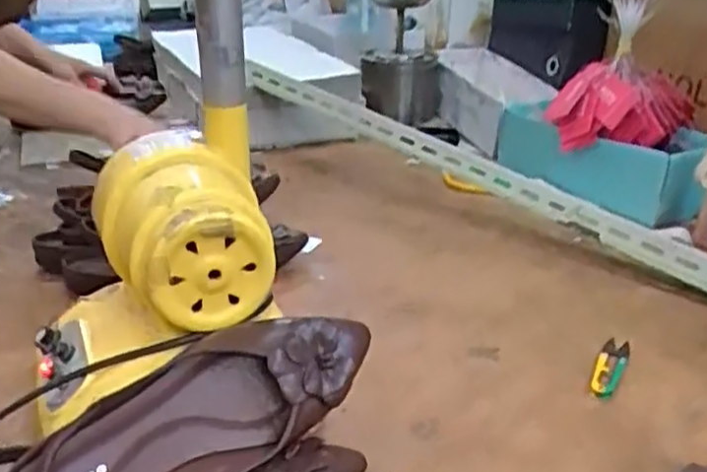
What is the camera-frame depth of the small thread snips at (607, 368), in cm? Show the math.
Edges: (625, 341), (599, 398)
Real size across the line of sight ~ 5.7 cm
Size in the image = sqrt((625 - 599)**2 + (398 - 341)**2) = 63 px
Focal length ~ 720 px
Depth = focal length * real size / size in the image = 720 * 5.7 / 63 = 65.1 cm
